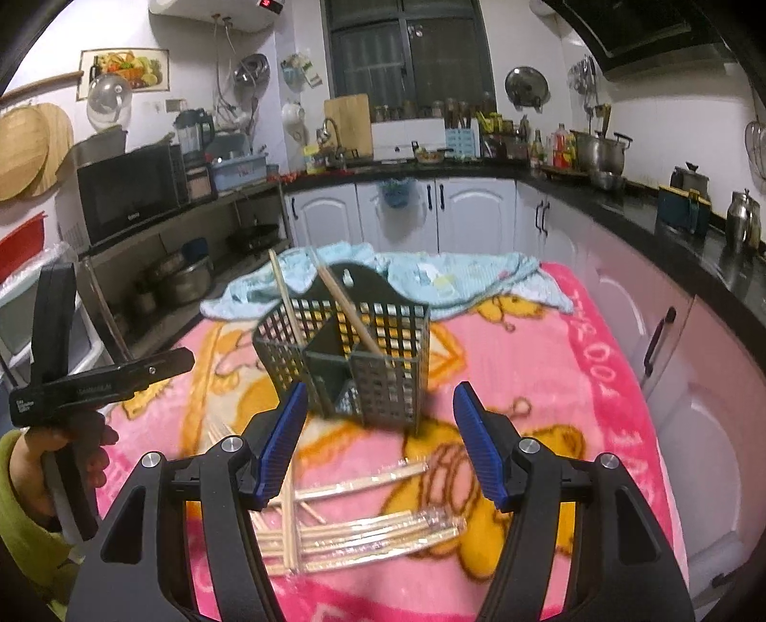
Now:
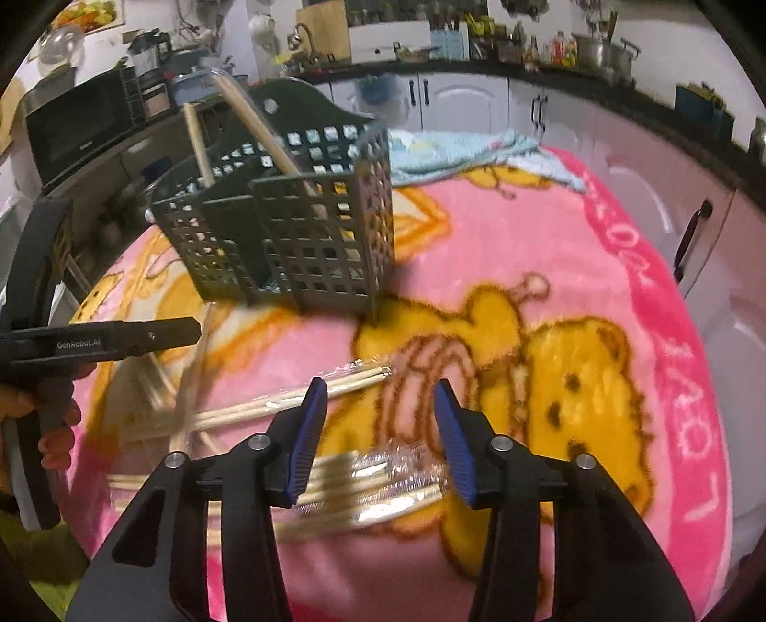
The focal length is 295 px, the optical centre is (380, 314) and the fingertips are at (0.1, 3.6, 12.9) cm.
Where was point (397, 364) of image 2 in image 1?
[431, 461]
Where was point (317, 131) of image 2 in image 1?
[381, 305]
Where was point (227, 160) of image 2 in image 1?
[307, 307]
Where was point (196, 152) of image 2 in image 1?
[283, 299]
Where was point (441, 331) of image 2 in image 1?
[457, 440]
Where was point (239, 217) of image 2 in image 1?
[330, 366]
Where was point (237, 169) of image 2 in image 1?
[323, 325]
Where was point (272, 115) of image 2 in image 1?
[349, 288]
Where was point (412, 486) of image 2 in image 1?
[441, 528]
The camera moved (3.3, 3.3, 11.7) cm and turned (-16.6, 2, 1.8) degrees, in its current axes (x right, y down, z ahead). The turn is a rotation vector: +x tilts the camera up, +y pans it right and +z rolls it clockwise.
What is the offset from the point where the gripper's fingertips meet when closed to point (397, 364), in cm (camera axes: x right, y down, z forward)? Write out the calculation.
Same point in image 1: (431, 461)
Lens distortion: too large to triangulate
Estimated depth ≈ 17.7 cm
Right of the camera = (x - centre x) × depth / focal length = (397 - 380) × 17.7 / 295 = 1.0 cm
Down from the camera = (y - centre y) × depth / focal length = (364 - 314) × 17.7 / 295 = 3.0 cm
From the fingertips = (right, down, depth) - fingertips = (1.0, 3.0, 17.7) - (0.1, 3.6, 12.9) = (0.9, -0.6, 4.8) cm
Between the fingers? no
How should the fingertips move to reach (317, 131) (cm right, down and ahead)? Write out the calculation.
Same point in image 1: (381, 305)
Lens distortion: too large to triangulate
Estimated depth ≈ 17.5 cm
Right of the camera ≈ -4.4 cm
Down from the camera ≈ -12.8 cm
From the fingertips = (right, down, depth) - fingertips = (-4.4, -12.8, 17.5) - (0.1, 3.6, 12.9) = (-4.5, -16.4, 4.6) cm
Between the fingers? no
